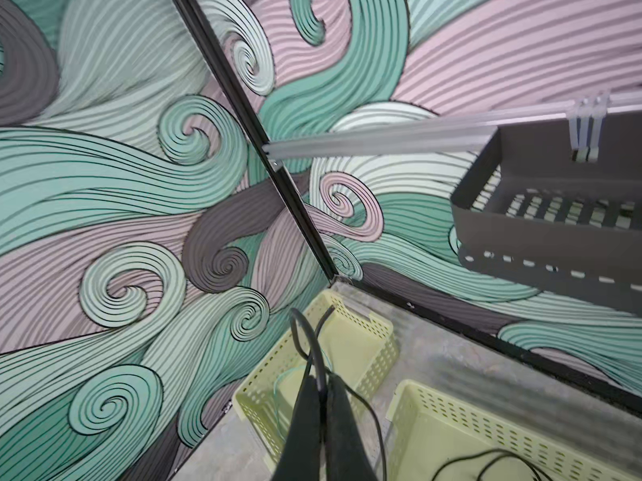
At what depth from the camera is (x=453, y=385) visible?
47.3cm

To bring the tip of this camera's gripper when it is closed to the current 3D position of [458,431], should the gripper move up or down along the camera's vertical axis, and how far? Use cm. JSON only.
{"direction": "down", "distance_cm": 22.3}

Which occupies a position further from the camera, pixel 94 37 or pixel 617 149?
pixel 94 37

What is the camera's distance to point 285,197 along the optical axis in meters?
0.658

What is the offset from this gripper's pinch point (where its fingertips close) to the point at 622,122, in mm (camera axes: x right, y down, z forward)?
(238, -137, 118)

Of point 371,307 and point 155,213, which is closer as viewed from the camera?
point 155,213

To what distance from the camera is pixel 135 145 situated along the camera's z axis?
18.22 inches

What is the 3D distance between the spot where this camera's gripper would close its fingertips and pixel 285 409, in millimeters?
539

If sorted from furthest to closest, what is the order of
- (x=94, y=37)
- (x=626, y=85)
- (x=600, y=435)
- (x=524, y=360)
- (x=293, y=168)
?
(x=293, y=168), (x=524, y=360), (x=94, y=37), (x=600, y=435), (x=626, y=85)

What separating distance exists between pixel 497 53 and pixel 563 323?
0.357 metres

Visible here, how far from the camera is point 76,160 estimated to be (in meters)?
0.417

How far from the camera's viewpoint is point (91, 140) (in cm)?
42.5

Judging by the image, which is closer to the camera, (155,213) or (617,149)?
(617,149)

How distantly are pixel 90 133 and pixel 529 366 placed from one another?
2.620ft

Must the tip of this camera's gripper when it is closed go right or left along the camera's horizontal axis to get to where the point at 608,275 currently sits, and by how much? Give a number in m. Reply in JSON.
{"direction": "right", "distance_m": 0.169}

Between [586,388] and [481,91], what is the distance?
0.441m

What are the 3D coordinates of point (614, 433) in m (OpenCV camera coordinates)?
(0.387, 0.239, 0.361)

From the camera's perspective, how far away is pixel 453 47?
10.97 inches

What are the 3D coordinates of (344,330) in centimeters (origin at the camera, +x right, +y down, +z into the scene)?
(5.7, 19.7, 64.0)

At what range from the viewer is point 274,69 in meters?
0.461

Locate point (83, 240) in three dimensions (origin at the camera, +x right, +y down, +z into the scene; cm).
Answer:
(-39.2, 0.0, 44.0)

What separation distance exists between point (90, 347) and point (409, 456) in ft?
1.838

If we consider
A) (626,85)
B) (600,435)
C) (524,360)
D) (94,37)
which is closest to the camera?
(626,85)

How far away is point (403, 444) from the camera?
1.399ft

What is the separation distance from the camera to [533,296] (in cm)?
39.8

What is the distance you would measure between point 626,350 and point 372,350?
1.211 ft

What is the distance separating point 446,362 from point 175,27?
0.744 m
